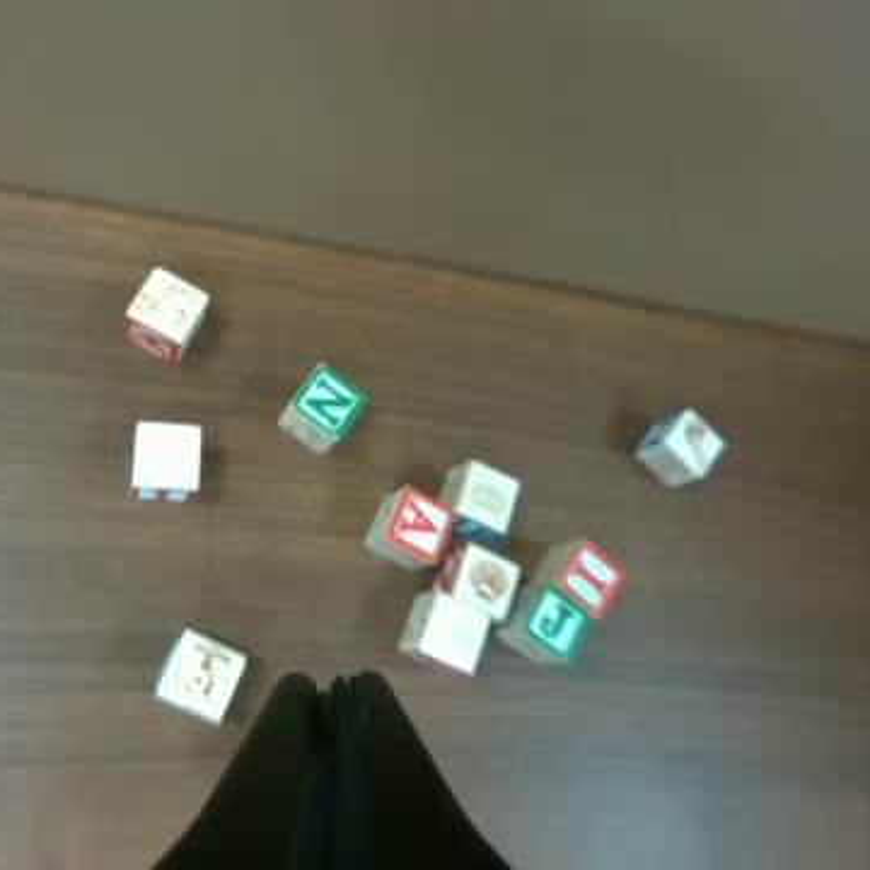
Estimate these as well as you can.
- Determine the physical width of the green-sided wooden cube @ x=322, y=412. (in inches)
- Best guess: 1.2 inches.
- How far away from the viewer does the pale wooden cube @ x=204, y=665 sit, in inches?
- Depth: 13.5 inches.
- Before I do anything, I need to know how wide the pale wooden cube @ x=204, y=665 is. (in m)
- I'd estimate 0.032 metres.
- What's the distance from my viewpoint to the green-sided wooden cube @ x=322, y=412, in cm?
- About 39.3 centimetres from the camera.
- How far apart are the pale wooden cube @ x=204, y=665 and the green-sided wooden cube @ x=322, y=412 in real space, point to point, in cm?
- Looks like 13.3 centimetres.
